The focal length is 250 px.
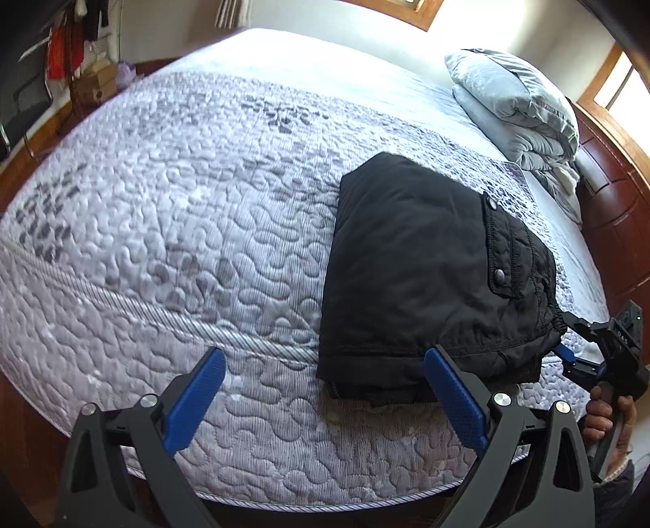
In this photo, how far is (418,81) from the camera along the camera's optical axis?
2.946 feet

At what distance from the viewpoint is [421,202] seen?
207mm

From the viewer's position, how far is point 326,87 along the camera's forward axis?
55.9 cm

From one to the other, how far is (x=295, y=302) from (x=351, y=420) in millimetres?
118

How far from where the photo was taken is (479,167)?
592 mm

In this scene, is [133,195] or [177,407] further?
[133,195]

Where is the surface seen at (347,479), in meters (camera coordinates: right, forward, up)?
(0.021, 0.164, -0.176)

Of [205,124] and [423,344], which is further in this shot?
[205,124]

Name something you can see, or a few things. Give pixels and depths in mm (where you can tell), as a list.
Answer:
- black pants (427, 264): 183 mm
- wooden headboard (618, 219)
- quilted mattress (163, 244): 208 mm
- folded grey duvet (516, 110)
- rack (69, 49)

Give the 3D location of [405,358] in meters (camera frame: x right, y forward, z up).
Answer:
(0.055, 0.157, -0.056)

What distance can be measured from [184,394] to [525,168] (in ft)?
3.938

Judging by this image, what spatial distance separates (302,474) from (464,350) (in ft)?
0.539

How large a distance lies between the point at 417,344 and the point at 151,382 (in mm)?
209

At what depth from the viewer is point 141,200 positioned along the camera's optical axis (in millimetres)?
222

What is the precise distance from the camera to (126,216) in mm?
207

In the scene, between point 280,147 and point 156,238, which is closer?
point 156,238

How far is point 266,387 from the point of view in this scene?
189 mm

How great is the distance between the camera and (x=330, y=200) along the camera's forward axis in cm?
30.7
